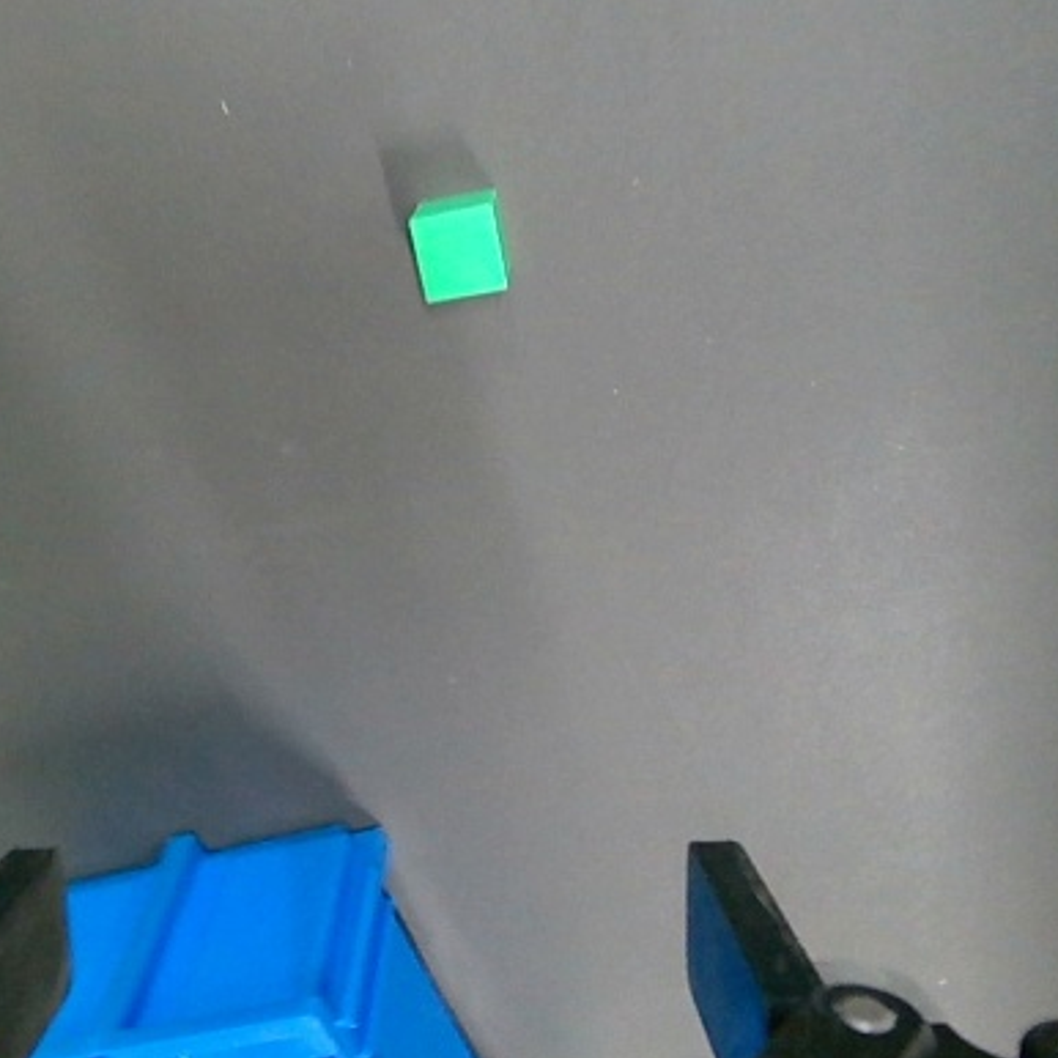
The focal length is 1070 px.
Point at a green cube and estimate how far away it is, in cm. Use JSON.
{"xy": [459, 248], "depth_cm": 44.6}
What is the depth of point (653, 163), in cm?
44.9
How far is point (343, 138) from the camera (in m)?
0.456
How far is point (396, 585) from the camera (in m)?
0.556
